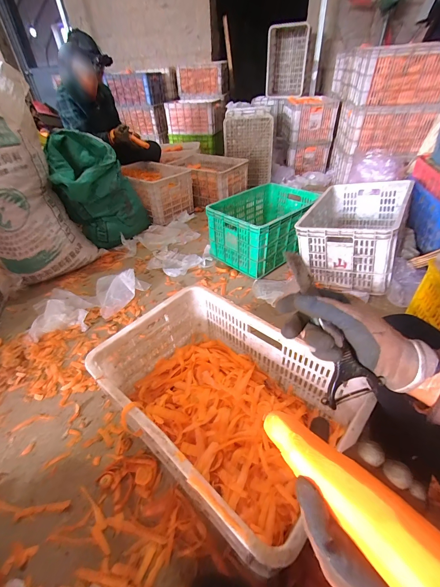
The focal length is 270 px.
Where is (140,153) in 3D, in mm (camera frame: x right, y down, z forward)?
(-547, -965, 1842)

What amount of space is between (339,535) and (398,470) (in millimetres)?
75

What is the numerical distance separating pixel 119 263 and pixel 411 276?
1293 millimetres

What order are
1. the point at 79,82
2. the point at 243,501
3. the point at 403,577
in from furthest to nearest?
the point at 79,82 > the point at 243,501 > the point at 403,577

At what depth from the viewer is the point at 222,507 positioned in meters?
0.383

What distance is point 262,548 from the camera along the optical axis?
0.346 meters

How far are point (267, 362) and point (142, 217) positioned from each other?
1.202 metres

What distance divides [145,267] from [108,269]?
17.3cm

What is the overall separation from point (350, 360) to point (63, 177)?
4.382 ft

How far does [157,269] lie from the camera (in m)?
1.318

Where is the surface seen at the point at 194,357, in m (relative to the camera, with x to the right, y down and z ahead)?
(-0.074, 0.183, 0.765)

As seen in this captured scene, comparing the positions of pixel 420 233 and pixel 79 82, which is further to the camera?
pixel 79 82

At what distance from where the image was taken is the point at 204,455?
574 millimetres

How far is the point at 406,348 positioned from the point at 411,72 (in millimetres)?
1968

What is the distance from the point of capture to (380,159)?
4.391 ft

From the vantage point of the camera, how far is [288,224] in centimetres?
118.0

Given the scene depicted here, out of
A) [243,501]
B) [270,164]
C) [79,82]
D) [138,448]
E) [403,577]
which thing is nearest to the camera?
[403,577]

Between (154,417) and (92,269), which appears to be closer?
(154,417)

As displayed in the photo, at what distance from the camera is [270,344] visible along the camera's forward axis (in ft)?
2.183

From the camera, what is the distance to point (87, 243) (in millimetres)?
1399

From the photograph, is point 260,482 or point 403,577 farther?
point 260,482

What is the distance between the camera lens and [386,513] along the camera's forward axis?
0.709 feet

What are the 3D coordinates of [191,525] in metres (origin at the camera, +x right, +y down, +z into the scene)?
(-0.061, 0.497, 0.573)
